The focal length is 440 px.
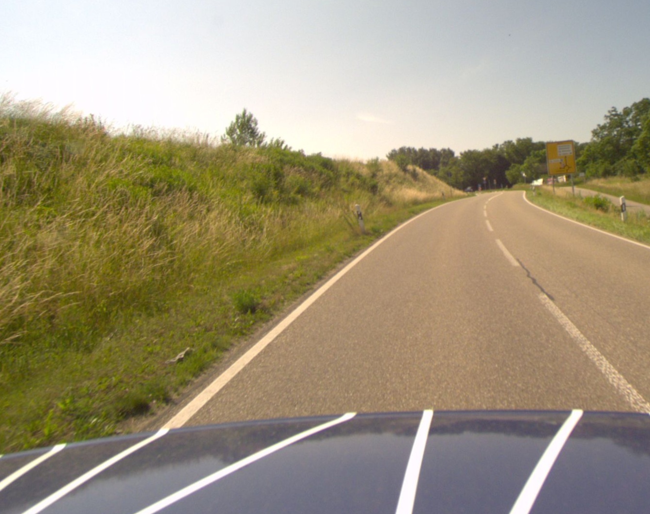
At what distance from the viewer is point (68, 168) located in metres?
12.0

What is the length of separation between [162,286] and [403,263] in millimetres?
4404

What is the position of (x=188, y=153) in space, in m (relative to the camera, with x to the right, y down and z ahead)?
(-5.07, -4.13, 18.60)

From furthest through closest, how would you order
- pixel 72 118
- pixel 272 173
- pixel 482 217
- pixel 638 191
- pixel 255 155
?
pixel 638 191 > pixel 255 155 > pixel 272 173 > pixel 482 217 > pixel 72 118

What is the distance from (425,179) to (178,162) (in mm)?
41208

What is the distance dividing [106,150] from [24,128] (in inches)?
71.7

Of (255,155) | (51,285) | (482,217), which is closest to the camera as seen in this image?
(51,285)

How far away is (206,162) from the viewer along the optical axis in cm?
1925

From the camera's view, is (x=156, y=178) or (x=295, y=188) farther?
(x=295, y=188)

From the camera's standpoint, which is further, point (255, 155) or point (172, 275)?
point (255, 155)

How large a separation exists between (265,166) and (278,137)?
3519cm

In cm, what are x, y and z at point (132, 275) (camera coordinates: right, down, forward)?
(-299, 23, 835)

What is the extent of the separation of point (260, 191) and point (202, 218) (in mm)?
6613

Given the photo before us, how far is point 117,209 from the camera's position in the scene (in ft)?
33.3

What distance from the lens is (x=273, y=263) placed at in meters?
11.1

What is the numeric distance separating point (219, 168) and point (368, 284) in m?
12.7

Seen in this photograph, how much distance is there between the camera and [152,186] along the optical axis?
492 inches

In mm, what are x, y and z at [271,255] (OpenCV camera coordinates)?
(-1134, -84, 11398)

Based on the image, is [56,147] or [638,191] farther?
[638,191]

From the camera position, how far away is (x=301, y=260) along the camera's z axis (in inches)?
429

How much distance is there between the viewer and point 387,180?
38365 mm

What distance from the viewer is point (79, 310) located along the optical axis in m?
6.79

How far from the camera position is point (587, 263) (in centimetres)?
723
